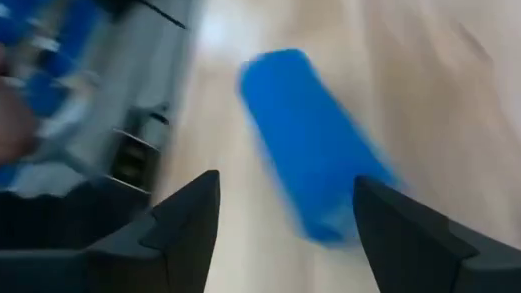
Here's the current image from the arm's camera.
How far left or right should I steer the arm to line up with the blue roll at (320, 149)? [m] right 0.017 m
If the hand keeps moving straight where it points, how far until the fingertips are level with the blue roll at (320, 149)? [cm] 3.8 cm
